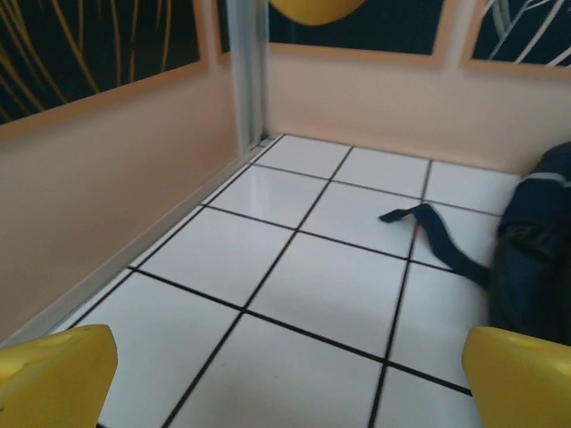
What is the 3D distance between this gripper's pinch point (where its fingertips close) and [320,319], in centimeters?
15.5

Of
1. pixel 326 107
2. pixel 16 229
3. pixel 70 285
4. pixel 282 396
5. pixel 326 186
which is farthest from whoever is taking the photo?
pixel 326 107

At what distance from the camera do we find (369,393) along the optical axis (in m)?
0.200

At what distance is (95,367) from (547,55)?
0.476 m

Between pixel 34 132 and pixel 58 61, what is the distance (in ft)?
0.187

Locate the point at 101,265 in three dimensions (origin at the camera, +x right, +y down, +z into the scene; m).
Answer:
(-0.173, 0.047, 0.333)

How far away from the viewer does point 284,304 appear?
25.3 centimetres

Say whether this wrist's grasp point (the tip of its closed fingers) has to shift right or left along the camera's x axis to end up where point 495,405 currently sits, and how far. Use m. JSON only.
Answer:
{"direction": "right", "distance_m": 0.048}

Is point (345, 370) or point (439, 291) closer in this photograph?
point (345, 370)

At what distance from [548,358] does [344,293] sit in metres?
0.190

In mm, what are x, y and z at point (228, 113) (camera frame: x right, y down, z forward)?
(-76, -142, 487)

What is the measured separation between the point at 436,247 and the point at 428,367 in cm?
11.4

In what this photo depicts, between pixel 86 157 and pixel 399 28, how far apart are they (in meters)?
0.366

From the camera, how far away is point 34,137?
0.257 metres

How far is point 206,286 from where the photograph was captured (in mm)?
268

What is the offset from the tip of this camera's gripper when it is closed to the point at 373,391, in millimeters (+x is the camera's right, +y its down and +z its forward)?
(50, 66, 107)

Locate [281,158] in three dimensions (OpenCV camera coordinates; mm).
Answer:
(-3, -72, 443)

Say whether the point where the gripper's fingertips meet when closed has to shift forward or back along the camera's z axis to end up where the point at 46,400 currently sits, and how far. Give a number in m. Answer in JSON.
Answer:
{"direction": "back", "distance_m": 0.025}

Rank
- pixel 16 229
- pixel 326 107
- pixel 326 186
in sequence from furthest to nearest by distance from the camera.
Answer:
pixel 326 107 → pixel 326 186 → pixel 16 229

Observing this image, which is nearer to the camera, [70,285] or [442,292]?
[442,292]

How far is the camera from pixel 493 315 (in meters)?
0.226

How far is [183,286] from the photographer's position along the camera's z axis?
26.8 cm

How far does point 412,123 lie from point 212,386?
1.284 ft

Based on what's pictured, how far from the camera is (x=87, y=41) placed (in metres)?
0.283

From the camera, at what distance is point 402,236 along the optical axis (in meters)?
0.316

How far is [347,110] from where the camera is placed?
481 mm
